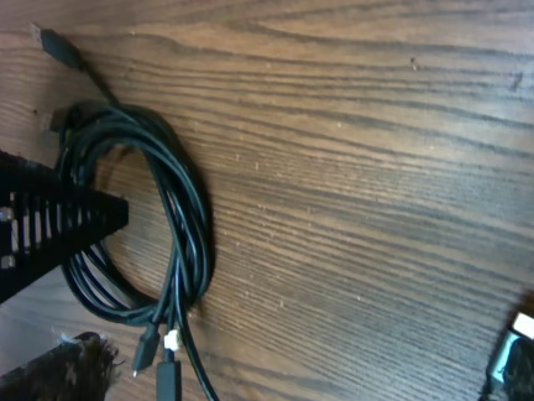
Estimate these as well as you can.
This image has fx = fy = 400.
Going 6.6 cm along the direction the fingers point: short of the smaller plug near (150, 339) still? -> yes
Would you say the smaller plug near (150, 339) is left or right of the gripper? -> left
